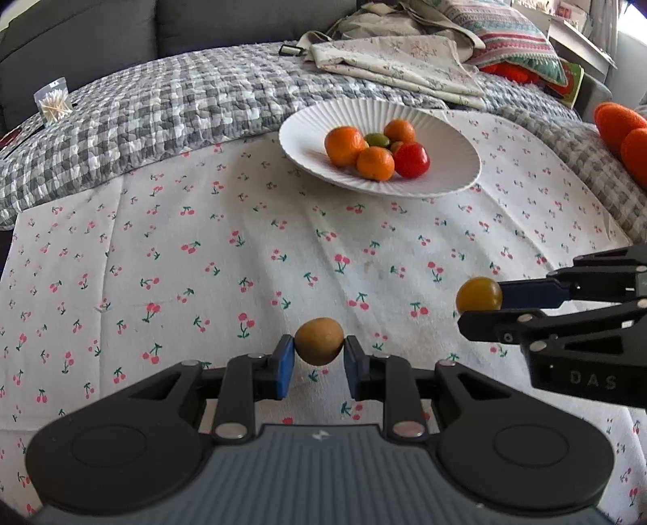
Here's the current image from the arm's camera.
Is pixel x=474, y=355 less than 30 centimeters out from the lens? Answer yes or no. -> yes
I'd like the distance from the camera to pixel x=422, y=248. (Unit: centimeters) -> about 24.7 centimeters
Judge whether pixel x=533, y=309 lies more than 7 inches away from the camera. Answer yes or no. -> no
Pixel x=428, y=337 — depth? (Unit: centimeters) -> about 19.8 centimeters
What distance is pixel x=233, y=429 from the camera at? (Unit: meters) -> about 0.061 meters
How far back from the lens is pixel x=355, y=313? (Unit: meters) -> about 0.208 meters
